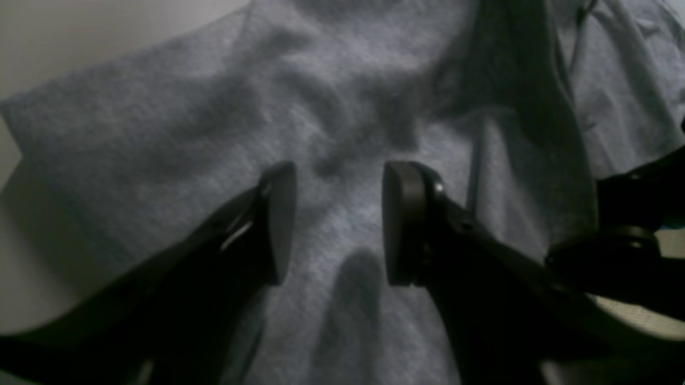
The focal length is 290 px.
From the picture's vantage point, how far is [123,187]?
112 millimetres

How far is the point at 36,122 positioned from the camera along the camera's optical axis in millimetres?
108

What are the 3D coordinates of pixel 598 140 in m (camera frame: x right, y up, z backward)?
(0.138, 0.031, -0.159)

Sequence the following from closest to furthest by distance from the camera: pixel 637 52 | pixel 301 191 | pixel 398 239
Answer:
1. pixel 398 239
2. pixel 301 191
3. pixel 637 52

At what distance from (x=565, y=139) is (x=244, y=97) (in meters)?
0.158

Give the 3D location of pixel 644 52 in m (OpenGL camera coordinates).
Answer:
(0.181, 0.088, -0.174)

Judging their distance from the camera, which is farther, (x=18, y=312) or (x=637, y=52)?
(x=637, y=52)

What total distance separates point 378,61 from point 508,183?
89 mm

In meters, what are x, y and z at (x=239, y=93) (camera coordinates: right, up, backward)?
(-0.048, 0.045, -0.127)

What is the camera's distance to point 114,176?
11.1cm

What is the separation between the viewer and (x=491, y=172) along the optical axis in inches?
5.52

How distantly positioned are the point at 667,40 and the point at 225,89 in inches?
11.77

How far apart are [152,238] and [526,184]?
170mm

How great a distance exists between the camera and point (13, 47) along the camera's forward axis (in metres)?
0.123

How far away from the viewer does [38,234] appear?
0.368 feet

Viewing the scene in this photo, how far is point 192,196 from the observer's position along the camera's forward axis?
117mm

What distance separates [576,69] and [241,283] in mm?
209

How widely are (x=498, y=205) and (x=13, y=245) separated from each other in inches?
8.00

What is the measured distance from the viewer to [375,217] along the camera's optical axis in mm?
129

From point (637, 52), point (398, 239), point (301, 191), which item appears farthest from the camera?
point (637, 52)

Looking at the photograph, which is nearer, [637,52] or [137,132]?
[137,132]

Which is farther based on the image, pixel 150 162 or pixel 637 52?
pixel 637 52

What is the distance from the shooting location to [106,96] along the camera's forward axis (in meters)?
0.116
